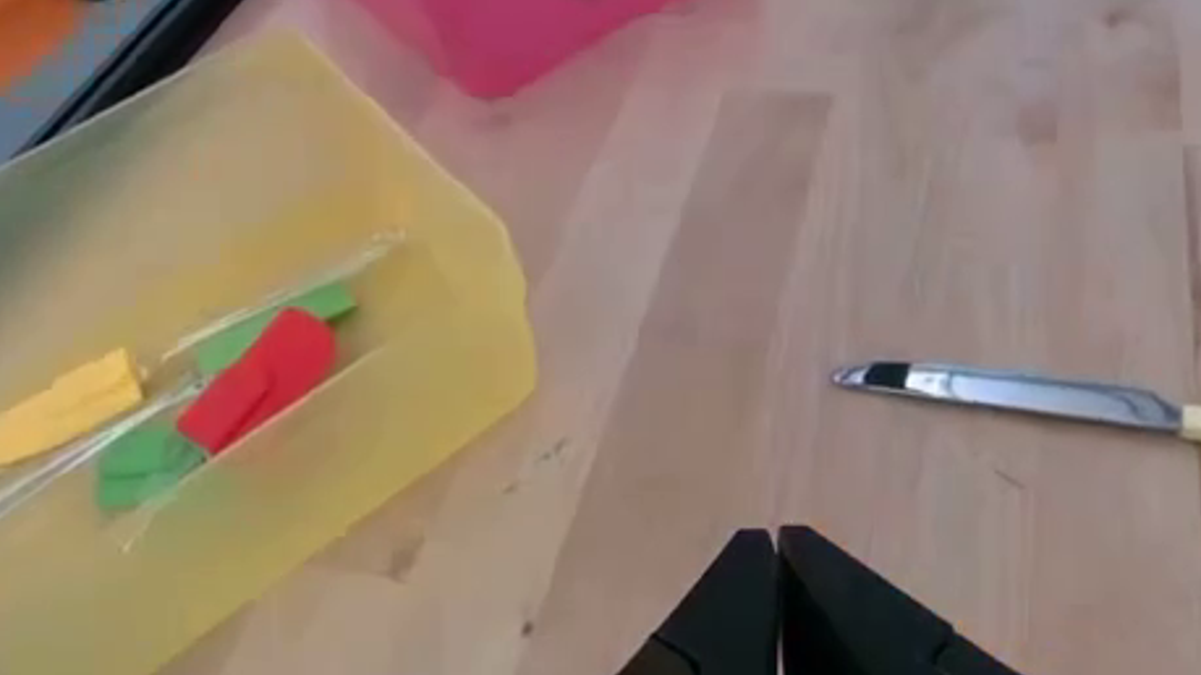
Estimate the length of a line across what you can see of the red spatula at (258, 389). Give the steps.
True size ≈ 6.0 cm
Edge pixels: (202, 446), (326, 322)
Size in pixels = sqrt((326 - 202)^2 + (446 - 322)^2) = 175 px
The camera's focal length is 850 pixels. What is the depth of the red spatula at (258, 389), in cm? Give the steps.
Distance = focal length * true size / size in pixels = 850 * 6.0 / 175 = 29.1 cm
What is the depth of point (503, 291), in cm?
26.0
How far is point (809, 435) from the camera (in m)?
0.282
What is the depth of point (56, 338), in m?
0.349
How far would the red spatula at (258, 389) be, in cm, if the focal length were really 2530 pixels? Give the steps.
Distance = focal length * true size / size in pixels = 2530 * 6.0 / 175 = 86.7 cm
